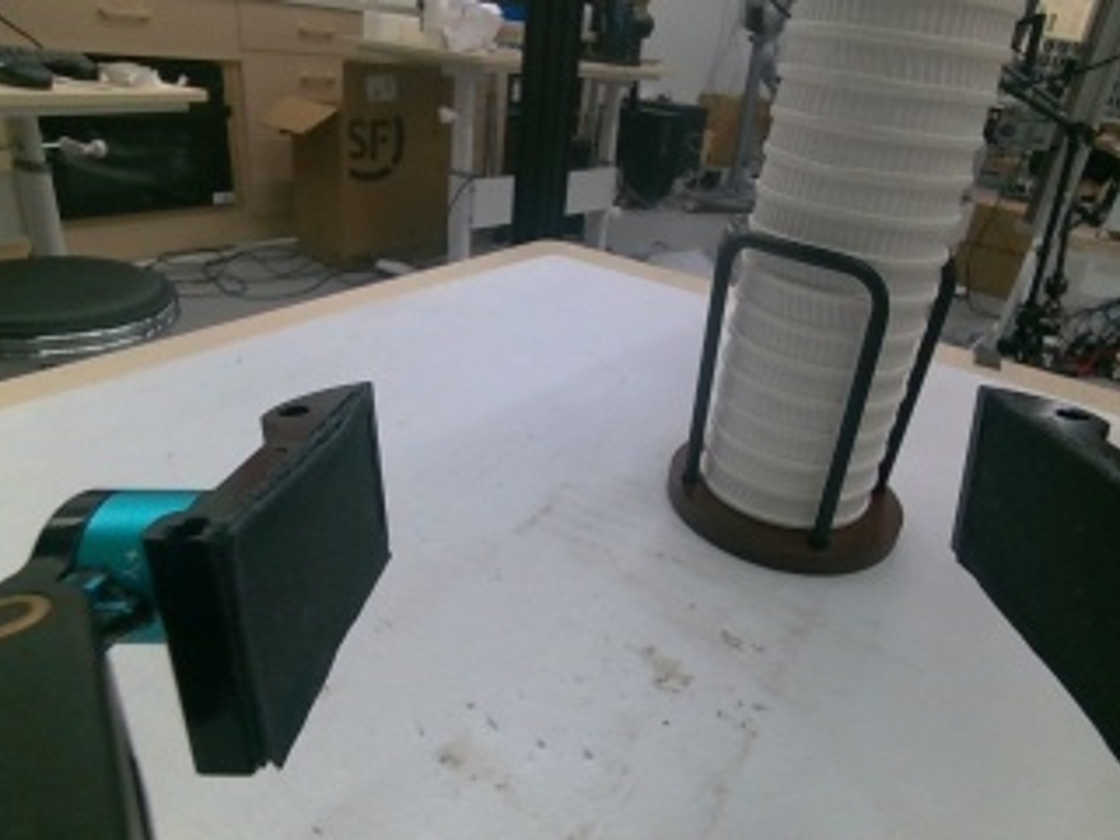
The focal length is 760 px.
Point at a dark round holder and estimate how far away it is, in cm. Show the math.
Location: (827, 551)
Opposite edges: (770, 564), (839, 253)
Size in pixels = √((839 − 770)² + (564 − 253)²) = 319 px
Actual size ≈ 12.6 cm
Depth = focal length × actual size / size in pixels = 760 × 12.6 / 319 = 30.0 cm
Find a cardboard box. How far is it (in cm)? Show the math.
Location: (372, 141)
Opposite edges: (347, 63), (381, 253)
Size in pixels = √((381 − 347)² + (253 − 63)²) = 193 px
Actual size ≈ 59.5 cm
Depth = focal length × actual size / size in pixels = 760 × 59.5 / 193 = 234.3 cm
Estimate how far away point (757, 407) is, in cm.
30.8
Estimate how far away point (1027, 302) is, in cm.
184.8
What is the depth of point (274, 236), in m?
2.77
